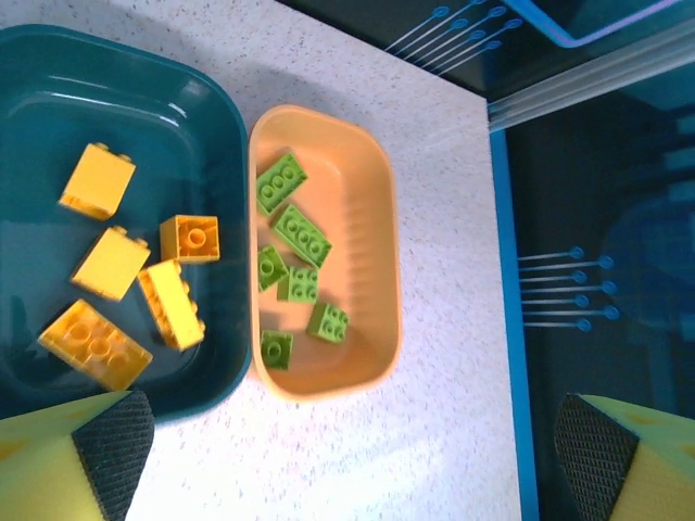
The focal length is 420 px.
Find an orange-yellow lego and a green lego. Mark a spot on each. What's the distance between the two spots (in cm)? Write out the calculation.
Orange-yellow lego: at (83, 339), depth ~ 27.7 cm
Green lego: at (283, 178), depth ~ 40.0 cm
Difference in the image plane ~ 17.3 cm
Depth difference = 40.0 - 27.7 = 12.3 cm
Total distance = sqrt(difference in the image plane**2 + depth difference**2) = sqrt(17.3**2 + 12.3**2) = 21.2 cm
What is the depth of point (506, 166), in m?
0.728
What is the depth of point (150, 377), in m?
0.316
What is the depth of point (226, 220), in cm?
33.5
